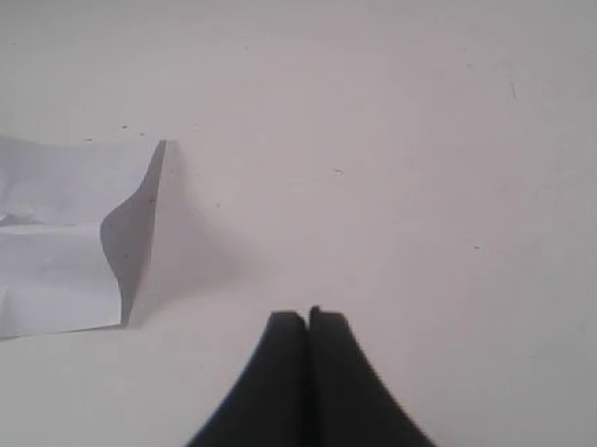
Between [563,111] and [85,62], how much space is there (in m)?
0.276

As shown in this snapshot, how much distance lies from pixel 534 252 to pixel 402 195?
64 mm

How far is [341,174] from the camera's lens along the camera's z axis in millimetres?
332

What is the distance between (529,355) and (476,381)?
24 millimetres

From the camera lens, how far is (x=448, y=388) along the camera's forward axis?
0.253 meters

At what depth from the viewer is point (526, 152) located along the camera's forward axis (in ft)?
1.120

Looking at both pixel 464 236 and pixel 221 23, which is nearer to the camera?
pixel 464 236

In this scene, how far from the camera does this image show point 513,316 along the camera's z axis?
274 millimetres

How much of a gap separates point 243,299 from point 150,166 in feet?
0.312

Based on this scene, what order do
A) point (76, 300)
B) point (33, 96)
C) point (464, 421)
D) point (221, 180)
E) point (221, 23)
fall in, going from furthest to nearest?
point (221, 23)
point (33, 96)
point (221, 180)
point (76, 300)
point (464, 421)

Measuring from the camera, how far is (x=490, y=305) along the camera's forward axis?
278 millimetres

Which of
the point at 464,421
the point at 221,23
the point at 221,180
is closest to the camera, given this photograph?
the point at 464,421

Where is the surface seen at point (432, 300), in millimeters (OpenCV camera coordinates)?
(55, 32, 279)

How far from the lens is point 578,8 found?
44.1 cm

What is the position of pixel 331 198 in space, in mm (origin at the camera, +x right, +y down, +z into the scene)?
(16, -12, 321)

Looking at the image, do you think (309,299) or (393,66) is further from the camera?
(393,66)

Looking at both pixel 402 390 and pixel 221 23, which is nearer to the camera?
pixel 402 390

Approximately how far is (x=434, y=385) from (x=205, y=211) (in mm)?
130

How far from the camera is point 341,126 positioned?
358 millimetres

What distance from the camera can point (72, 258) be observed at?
0.275 m

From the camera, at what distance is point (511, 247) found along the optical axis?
0.299 meters

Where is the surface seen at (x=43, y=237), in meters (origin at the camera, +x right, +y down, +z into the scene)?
(-0.103, 0.006, 0.274)
